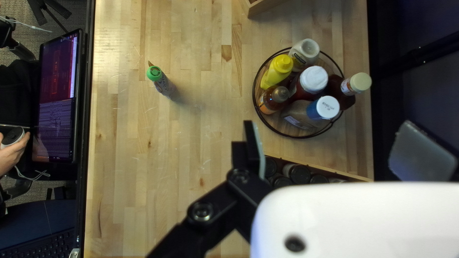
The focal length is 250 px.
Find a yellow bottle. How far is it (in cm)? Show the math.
Position in the image: (281, 65)
Edge pixels: (269, 68), (285, 78)
Span in pixels = sqrt((285 - 269)**2 + (78 - 68)**2) = 19 px
Real span ~ 4.2 cm
Distance = focal length * real span / span in pixels = 250 * 4.2 / 19 = 55.3 cm
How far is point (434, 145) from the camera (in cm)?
12.4
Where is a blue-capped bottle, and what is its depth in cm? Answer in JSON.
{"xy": [308, 115], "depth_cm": 51.0}
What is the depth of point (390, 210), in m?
0.08
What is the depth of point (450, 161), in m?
0.12
